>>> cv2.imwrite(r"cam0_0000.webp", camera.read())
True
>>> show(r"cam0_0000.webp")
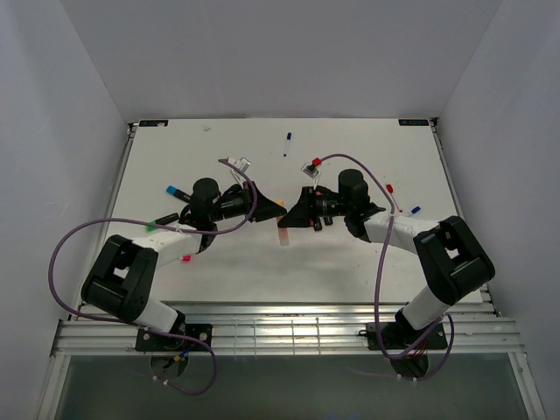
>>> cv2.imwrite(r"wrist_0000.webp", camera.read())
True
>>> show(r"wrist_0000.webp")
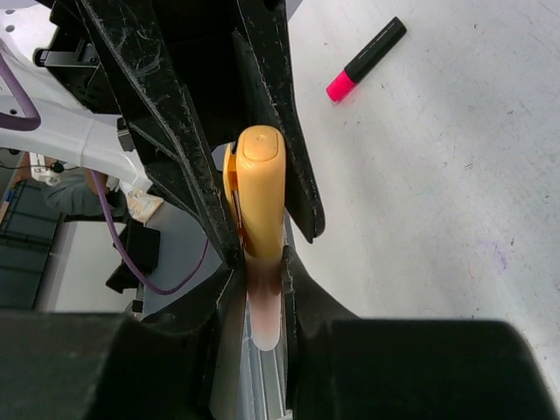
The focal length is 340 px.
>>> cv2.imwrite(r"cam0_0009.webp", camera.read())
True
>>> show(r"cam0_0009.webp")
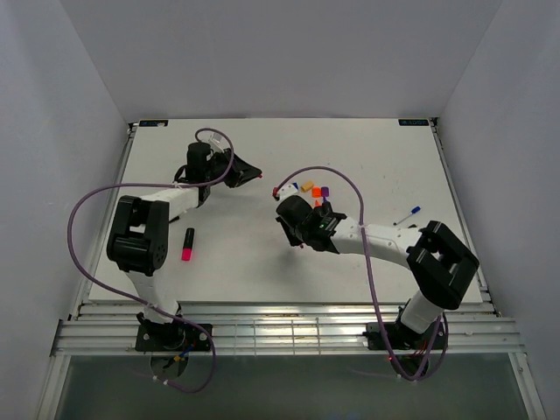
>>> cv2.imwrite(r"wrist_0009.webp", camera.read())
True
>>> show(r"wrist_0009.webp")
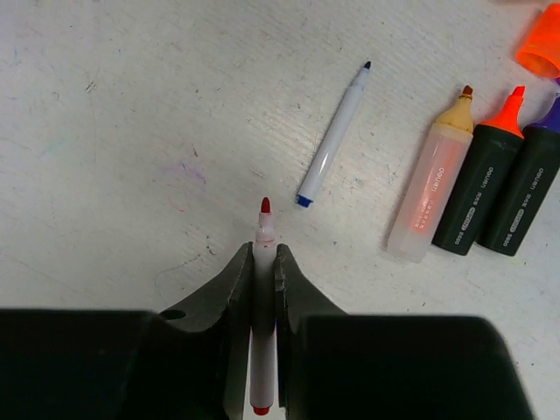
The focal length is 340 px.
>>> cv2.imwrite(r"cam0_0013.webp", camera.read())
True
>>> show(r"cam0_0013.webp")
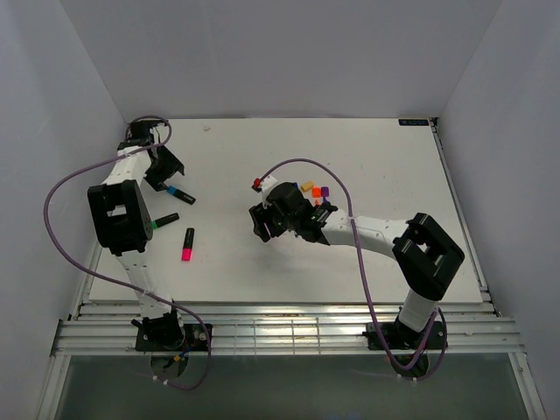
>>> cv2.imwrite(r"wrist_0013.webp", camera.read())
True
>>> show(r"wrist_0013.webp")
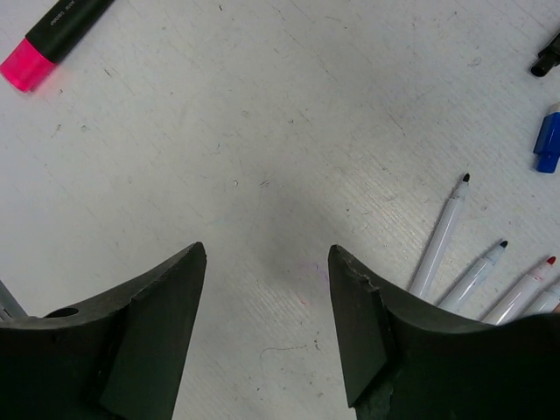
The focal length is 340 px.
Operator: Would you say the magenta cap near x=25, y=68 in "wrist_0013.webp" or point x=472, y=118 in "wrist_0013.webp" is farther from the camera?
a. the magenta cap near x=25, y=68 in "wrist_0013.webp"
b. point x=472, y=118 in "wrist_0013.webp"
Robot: a
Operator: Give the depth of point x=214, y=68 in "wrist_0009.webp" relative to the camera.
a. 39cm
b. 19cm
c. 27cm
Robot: b
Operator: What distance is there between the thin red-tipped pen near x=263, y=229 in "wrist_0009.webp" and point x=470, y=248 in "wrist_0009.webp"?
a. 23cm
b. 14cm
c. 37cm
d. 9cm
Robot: b
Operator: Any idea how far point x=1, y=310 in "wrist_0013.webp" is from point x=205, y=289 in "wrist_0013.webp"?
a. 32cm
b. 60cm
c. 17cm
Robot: c
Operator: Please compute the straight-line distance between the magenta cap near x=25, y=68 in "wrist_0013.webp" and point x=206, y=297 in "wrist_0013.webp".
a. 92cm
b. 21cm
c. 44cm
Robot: b
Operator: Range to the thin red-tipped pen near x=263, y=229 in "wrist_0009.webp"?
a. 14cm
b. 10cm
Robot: a
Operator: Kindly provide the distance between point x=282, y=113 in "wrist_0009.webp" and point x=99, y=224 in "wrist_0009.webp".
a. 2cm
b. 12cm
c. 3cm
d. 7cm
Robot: b
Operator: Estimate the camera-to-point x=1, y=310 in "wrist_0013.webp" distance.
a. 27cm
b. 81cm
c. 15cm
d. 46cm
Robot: a
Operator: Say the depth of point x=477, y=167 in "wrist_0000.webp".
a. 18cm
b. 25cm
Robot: b
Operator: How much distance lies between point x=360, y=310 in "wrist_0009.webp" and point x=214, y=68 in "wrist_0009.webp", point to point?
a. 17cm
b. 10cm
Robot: a
